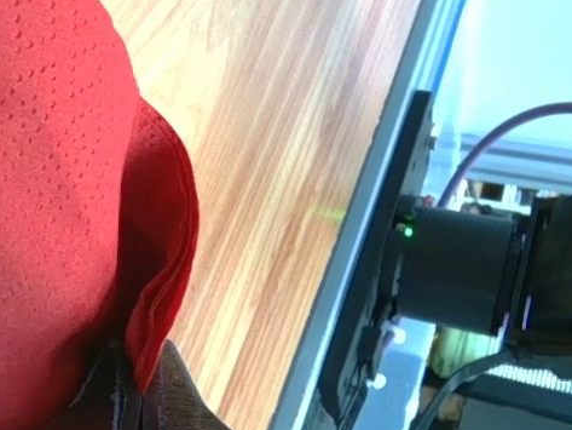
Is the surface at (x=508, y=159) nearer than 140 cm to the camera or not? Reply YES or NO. YES
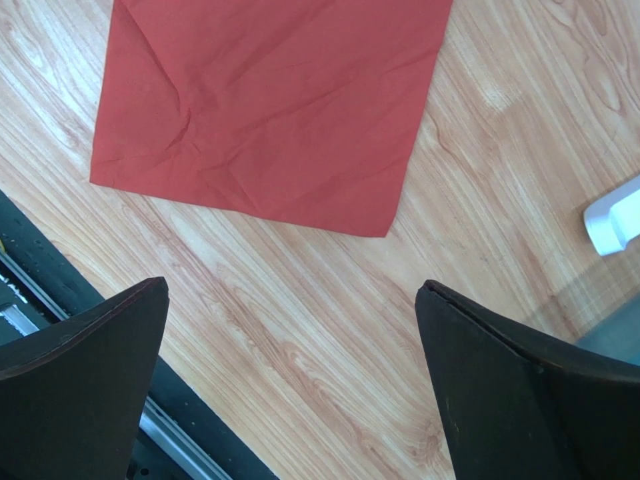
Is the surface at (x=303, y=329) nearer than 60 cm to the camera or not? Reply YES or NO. YES
